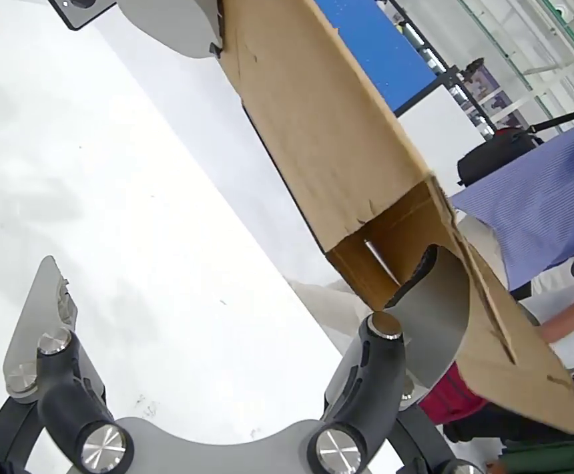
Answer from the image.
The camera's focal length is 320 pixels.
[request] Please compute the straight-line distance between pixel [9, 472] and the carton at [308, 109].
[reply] Around 12.7 centimeters
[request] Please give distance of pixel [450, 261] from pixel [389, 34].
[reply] Around 292.9 centimeters
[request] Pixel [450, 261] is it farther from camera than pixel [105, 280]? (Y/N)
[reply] N
